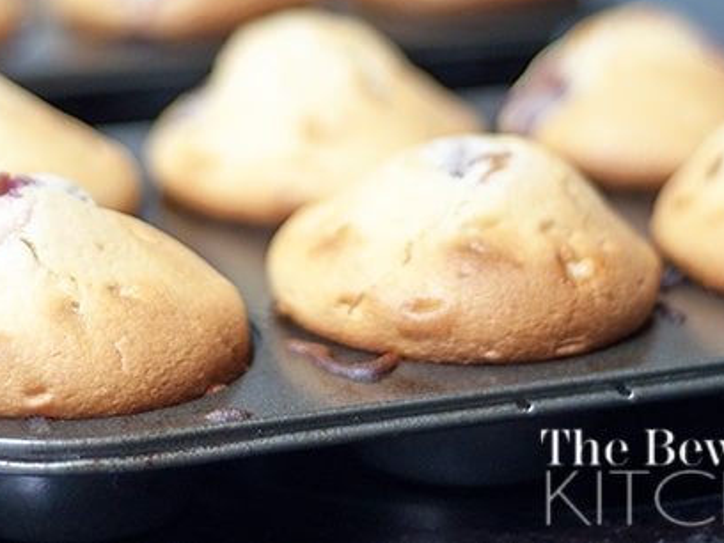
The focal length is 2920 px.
The golden brown muffin at [465, 259] lies at roughly 592 mm from the camera.
Point [579, 332] lies at roughly 589 mm from the camera.
Point [609, 47] lies at roughly 733 mm from the camera.
